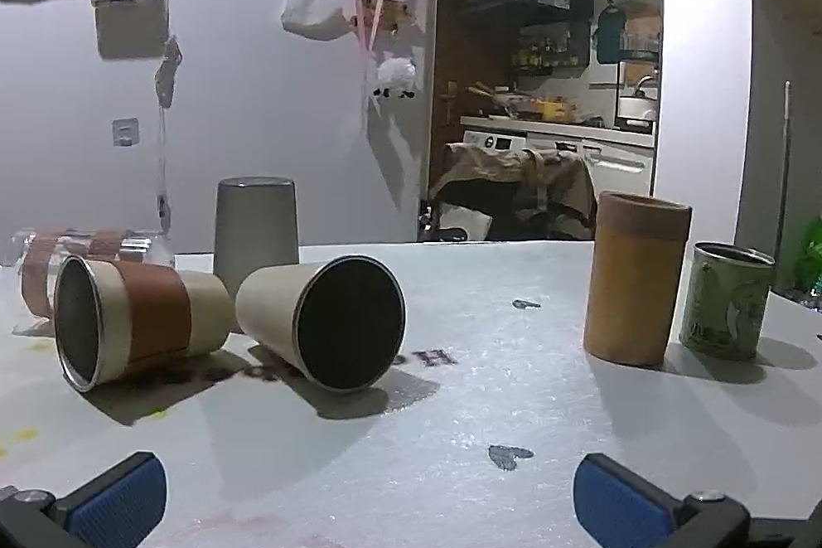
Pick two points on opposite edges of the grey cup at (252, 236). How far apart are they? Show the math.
True span: about 6.4 cm
Edges: (215, 236), (297, 236)
Span in the image = 297 - 215 = 82 px
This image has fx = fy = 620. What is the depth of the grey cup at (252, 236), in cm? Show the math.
Depth = focal length * true span / span in the image = 620 * 6.4 / 82 = 48.4 cm
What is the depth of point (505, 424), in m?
0.349
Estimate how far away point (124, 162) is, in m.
1.203
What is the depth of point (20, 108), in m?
1.089
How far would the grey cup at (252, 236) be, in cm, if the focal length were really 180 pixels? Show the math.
Depth = focal length * true span / span in the image = 180 * 6.4 / 82 = 14.0 cm
